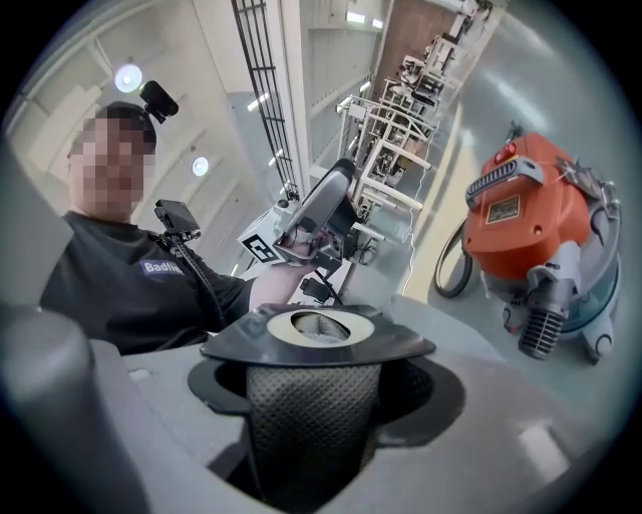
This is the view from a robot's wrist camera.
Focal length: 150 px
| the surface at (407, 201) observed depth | 144 cm. |
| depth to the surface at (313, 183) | 487 cm. |
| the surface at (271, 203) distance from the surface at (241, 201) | 147 cm. |
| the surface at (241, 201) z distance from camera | 652 cm. |
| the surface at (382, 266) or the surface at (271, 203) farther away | The surface at (271, 203). |
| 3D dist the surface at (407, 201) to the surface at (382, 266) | 95 cm. |
